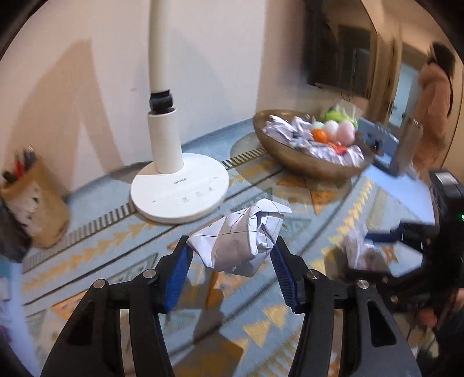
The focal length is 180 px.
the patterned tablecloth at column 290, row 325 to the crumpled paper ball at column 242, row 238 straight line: 0.12 m
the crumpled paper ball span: 0.06 m
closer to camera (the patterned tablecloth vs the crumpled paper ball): The crumpled paper ball
